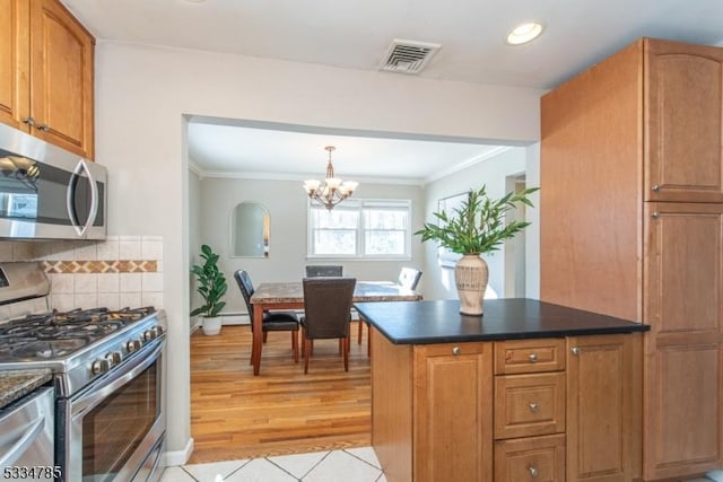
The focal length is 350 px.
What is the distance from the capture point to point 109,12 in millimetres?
1665

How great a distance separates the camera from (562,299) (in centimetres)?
220

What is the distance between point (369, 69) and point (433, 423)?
1.98 m

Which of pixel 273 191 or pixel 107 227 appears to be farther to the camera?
pixel 273 191

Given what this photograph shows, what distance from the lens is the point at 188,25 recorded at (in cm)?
175

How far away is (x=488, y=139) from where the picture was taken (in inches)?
94.1

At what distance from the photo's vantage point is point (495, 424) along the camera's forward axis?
1530mm

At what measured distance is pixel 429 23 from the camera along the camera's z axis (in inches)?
68.1

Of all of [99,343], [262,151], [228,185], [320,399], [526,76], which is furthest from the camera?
[228,185]

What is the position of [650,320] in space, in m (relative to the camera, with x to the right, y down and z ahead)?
(1.38, 0.38, 1.68)

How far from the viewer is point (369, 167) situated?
17.3ft

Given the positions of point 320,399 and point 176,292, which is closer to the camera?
point 176,292

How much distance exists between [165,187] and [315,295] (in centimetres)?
172

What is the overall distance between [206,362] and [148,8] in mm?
3269

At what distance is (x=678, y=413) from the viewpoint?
171cm

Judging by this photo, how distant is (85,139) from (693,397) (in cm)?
330

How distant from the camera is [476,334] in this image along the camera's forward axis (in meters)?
1.52

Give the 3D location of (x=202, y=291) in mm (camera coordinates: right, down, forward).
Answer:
(-2278, 730, 5035)

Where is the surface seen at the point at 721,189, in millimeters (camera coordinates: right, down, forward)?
(1782, -257, 1737)

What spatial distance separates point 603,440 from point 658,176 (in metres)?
1.28

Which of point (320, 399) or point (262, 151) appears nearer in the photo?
point (320, 399)

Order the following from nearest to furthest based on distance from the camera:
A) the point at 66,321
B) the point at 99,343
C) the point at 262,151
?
the point at 99,343, the point at 66,321, the point at 262,151

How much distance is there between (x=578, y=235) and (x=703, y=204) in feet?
1.79
